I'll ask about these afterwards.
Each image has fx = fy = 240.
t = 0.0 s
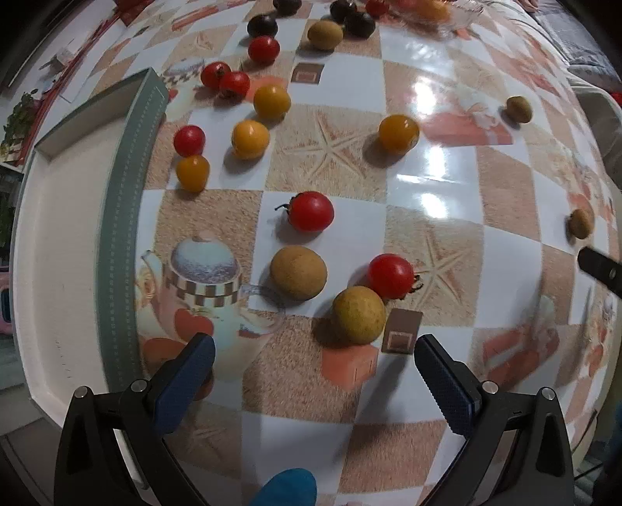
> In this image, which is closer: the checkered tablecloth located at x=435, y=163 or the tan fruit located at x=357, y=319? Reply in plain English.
The tan fruit sits closer.
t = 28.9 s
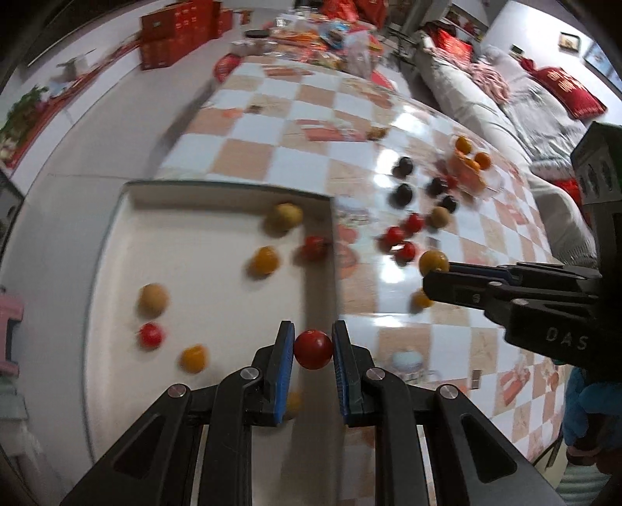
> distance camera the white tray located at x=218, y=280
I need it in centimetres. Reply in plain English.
Close to 19.4 cm.
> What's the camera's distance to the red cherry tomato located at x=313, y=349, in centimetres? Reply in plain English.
The camera is 11.0 cm from the red cherry tomato located at x=313, y=349.
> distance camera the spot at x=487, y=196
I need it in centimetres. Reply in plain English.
About 31.0 cm.
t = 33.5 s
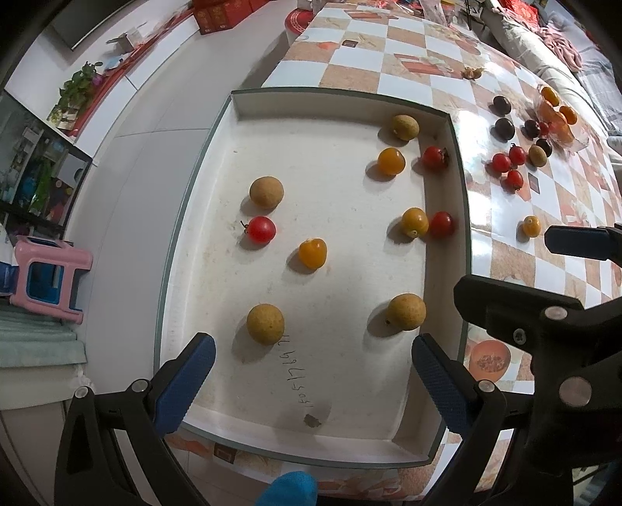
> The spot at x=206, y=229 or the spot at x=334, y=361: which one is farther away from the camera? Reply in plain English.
The spot at x=206, y=229 sits farther back.
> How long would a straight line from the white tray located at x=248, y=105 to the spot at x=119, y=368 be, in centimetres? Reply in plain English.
They're about 113.3 cm apart.
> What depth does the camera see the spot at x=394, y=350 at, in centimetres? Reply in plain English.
16.0 cm.
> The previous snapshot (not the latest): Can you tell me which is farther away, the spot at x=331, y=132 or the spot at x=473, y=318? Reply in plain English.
That's the spot at x=331, y=132.
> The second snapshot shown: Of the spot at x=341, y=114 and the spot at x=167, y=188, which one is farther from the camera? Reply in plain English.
The spot at x=341, y=114 is more distant.
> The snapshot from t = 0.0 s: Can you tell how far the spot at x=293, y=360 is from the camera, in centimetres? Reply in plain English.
Its depth is about 11.9 cm.
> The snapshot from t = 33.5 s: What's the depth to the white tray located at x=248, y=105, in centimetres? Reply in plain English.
That's 19.3 cm.
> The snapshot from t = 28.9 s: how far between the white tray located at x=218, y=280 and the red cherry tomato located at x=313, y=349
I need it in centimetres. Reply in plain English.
Around 12.1 cm, point to point.
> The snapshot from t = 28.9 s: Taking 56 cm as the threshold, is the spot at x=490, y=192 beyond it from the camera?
no
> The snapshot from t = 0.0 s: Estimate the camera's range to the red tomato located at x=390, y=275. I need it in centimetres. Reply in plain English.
Looks like 10.2 cm.
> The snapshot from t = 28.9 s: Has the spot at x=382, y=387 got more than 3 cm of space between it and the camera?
yes
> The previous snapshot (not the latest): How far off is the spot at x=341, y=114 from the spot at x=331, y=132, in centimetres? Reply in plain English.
Approximately 6.2 cm.
